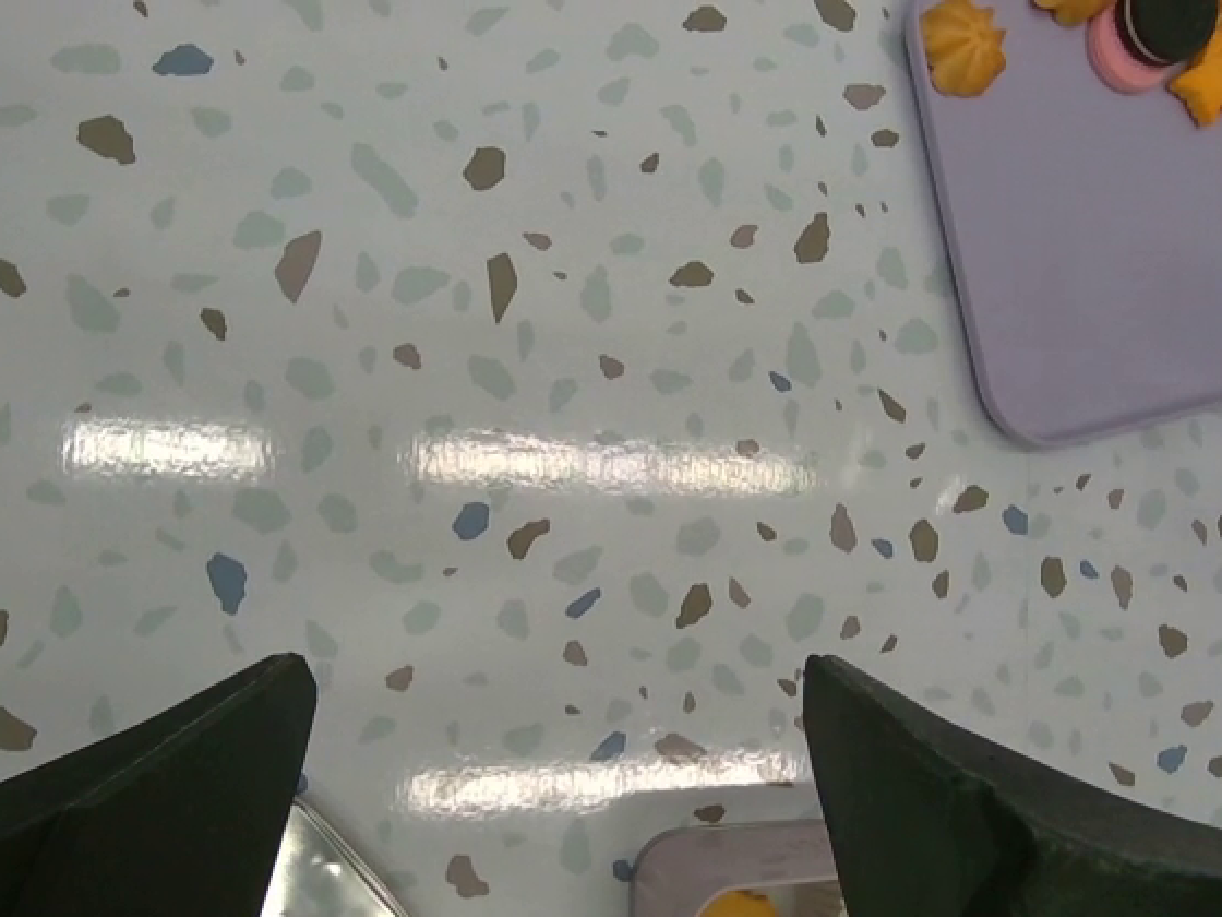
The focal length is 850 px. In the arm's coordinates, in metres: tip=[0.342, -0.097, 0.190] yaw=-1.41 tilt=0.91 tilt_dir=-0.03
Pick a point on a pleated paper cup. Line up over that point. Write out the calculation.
Pleated paper cup: pixel (808, 907)
Spot straight below the gripper: (460, 616)
Offset right in the picture ≈ 0.134 m
Offset up in the picture ≈ -0.114 m
Picture right, in the arm's axes = (cos(yaw), sin(yaw)) = (cos(-1.41), sin(-1.41)) = (0.160, -0.987)
Picture up, in the arm's axes = (-sin(yaw), cos(yaw)) = (0.987, 0.160)
Move = offset right × picture right + offset up × picture up = 0.134 × (0.160, -0.987) + (-0.114) × (0.987, 0.160) = (-0.091, -0.150) m
Target = tip + move = (0.342, -0.097) + (-0.091, -0.150) = (0.251, -0.247) m
Length of the move = √((-0.091)² + (-0.150)²) = 0.175 m
Lined up before the move (within 0.02 m)? 0.175 ≥ 0.02, so no
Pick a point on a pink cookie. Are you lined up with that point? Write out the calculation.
Pink cookie: pixel (1118, 66)
Spot straight below the gripper: (460, 616)
Offset right in the picture ≈ 0.299 m
Offset up in the picture ≈ 0.251 m
Picture right, in the arm's axes = (cos(yaw), sin(yaw)) = (cos(-1.41), sin(-1.41)) = (0.160, -0.987)
Picture up, in the arm's axes = (-sin(yaw), cos(yaw)) = (0.987, 0.160)
Move = offset right × picture right + offset up × picture up = 0.299 × (0.160, -0.987) + 0.251 × (0.987, 0.160) = (0.296, -0.255) m
Target = tip + move = (0.342, -0.097) + (0.296, -0.255) = (0.638, -0.352) m
Length of the move = √(0.296² + (-0.255)²) = 0.391 m
Lined up (within 0.02 m)? 0.391 ≥ 0.02, so no
